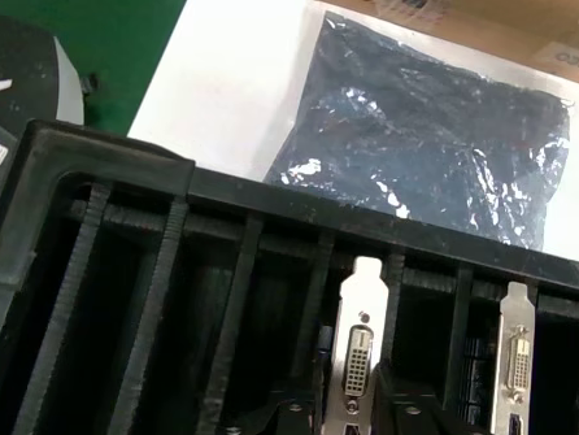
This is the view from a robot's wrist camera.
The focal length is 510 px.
Tell me the distance between the spot at pixel (474,37) and the spot at pixel (509,62). (in centimeters) Number only.
4.7
Find the depth of the spot at pixel (233,9). (in centimeters) Number only.
42.5
the depth at the spot at pixel (509,62)? (in centimeters) Number only.
44.5
So is the spot at pixel (540,194) further from the camera than 20 centimeters, would you say?
Yes
Is the spot at pixel (474,37) out past 20 centimeters from the camera?
Yes
